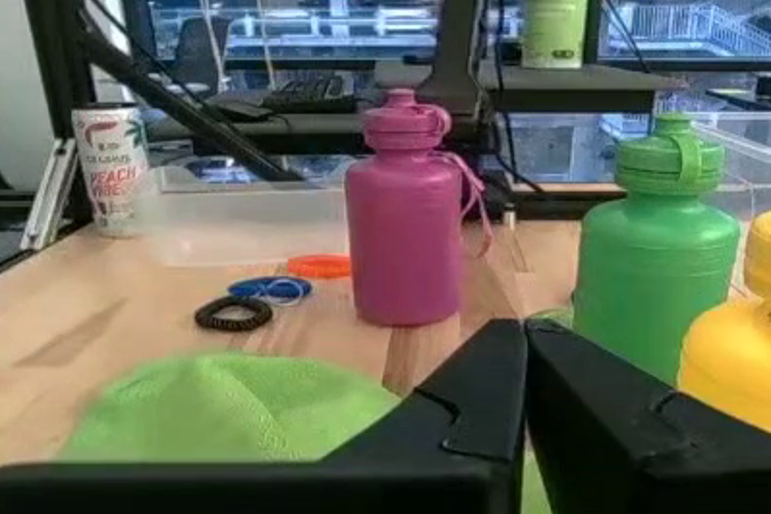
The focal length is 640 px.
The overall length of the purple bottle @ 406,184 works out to 16.6 cm.
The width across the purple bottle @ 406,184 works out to 7.9 cm.
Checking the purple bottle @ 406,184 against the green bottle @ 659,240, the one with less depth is the green bottle.
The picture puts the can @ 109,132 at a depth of 62.0 cm.
